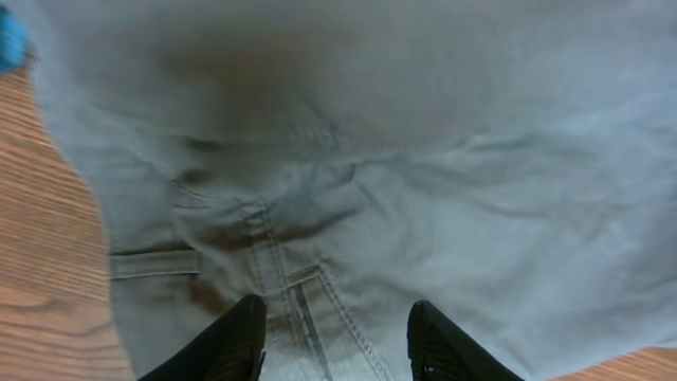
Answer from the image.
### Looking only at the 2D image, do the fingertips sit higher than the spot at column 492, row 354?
Yep.

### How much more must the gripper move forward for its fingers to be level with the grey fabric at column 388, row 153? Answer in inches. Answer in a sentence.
In the pointing direction, the distance still to close between the jaws and the grey fabric at column 388, row 153 is 4.9 inches.

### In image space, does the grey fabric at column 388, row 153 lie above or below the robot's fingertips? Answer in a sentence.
The grey fabric at column 388, row 153 appears above the robot's fingertips in the image.

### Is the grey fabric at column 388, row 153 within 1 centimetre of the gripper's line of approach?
nope

